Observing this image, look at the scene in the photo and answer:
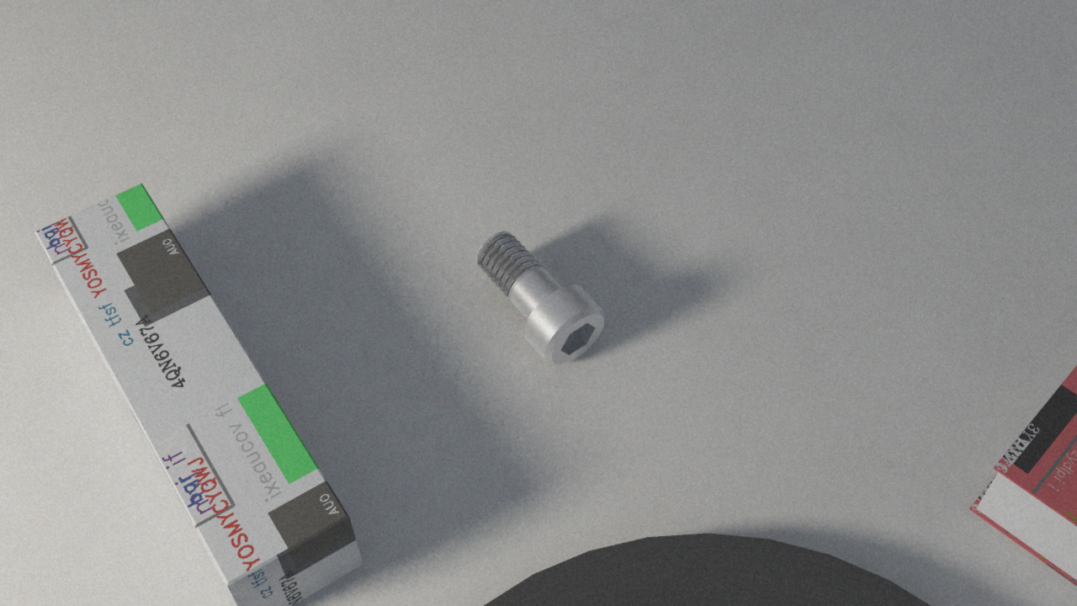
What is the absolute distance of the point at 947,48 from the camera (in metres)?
0.642

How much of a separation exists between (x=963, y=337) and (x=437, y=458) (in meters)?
0.224

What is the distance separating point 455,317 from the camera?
554 mm

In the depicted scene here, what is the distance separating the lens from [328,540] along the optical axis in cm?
46.1

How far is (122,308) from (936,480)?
32.1 centimetres

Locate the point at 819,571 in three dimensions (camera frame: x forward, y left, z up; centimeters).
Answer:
(47.3, -10.1, -9.7)

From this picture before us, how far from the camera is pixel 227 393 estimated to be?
48.5cm

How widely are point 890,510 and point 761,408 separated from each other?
0.063 metres

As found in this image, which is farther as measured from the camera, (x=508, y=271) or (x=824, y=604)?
(x=508, y=271)

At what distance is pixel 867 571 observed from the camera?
47.2 centimetres

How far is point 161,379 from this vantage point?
488 millimetres

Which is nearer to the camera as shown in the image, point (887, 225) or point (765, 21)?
point (887, 225)

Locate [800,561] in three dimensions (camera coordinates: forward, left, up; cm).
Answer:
(47.5, -9.5, -9.3)

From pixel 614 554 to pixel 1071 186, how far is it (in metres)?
0.281

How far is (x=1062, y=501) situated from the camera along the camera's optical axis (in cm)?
46.6

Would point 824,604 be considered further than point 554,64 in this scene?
No

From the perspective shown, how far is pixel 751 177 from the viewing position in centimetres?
59.7
